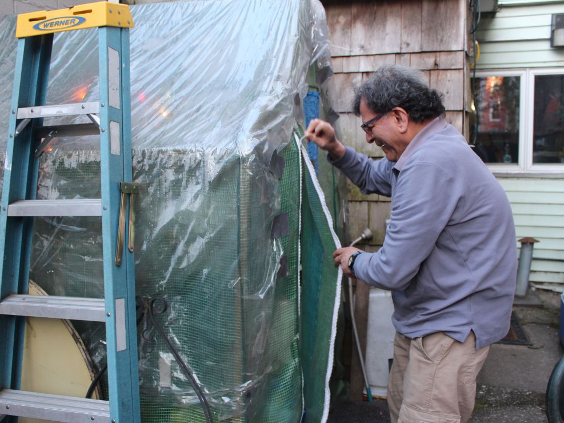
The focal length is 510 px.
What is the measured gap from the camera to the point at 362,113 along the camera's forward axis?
213 cm

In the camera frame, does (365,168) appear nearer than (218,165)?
No

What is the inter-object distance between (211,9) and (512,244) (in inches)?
72.5

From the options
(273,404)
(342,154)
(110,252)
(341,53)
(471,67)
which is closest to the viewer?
(110,252)

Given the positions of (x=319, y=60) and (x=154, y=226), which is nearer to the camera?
(x=154, y=226)

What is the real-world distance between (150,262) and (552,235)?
15.9 feet

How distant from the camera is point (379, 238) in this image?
3.85 m

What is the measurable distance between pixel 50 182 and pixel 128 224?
0.48 meters

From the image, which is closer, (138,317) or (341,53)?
(138,317)

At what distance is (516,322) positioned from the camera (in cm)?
486

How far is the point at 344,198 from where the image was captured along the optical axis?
11.1 ft

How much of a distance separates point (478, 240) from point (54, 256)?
1.63 metres

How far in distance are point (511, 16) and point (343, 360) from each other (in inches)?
158

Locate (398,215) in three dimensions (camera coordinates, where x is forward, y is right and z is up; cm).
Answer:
(184, 42, -1)

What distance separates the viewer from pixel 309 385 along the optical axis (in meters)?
2.32

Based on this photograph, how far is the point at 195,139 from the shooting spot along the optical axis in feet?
6.22

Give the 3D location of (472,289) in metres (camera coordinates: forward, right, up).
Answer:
(1.83, 0.68, -0.28)

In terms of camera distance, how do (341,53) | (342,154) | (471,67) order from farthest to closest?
(471,67) → (341,53) → (342,154)

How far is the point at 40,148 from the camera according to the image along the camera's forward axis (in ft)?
6.28

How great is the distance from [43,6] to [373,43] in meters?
2.30

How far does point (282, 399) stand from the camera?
201 cm

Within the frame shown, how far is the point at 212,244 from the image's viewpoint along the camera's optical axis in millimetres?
1842

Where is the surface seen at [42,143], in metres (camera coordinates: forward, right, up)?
(1.92, -0.91, 0.26)
